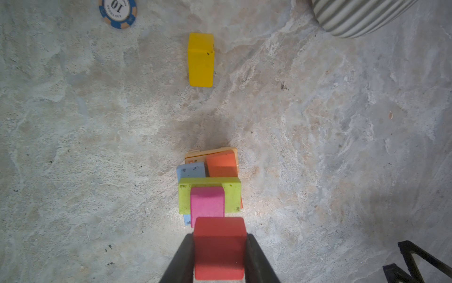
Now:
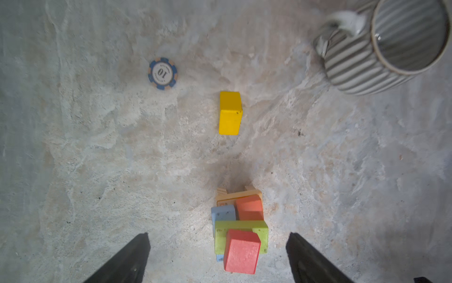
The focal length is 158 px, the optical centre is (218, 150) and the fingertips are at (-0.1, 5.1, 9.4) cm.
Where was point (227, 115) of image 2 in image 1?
[197, 57]
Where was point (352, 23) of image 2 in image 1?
out of view
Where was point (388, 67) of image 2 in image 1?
out of view
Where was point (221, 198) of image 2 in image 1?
[190, 155]
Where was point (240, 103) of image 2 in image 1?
[213, 47]
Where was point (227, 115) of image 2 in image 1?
[195, 56]
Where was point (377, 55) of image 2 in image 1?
out of view
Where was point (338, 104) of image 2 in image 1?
[326, 53]
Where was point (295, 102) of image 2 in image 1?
[278, 49]
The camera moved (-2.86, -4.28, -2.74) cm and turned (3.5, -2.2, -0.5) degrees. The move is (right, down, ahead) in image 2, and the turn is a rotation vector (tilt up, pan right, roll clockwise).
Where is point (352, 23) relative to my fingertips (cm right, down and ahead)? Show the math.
In image 1: out of view, so can't triangulate
Estimated depth ≈ 16.2 cm
Right of the camera ≈ 13.7 cm
Down from the camera ≈ -12.1 cm
From the fingertips = (right, down, depth) − fingertips = (13.7, -12.1, 16.2) − (-0.1, 5.1, 9.4) = (13.8, -17.2, 6.8) cm
Is that point where the fingertips would close? no
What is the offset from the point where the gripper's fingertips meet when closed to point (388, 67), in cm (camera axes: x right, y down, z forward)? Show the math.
In image 1: out of view, so can't triangulate
Estimated depth ≈ 16.0 cm
Right of the camera ≈ 17.2 cm
Down from the camera ≈ -7.9 cm
From the fingertips = (right, down, depth) − fingertips = (17.2, -7.9, 16.0) − (-0.1, 5.1, 9.4) = (17.3, -13.0, 6.6) cm
Is that point where the fingertips would close? no
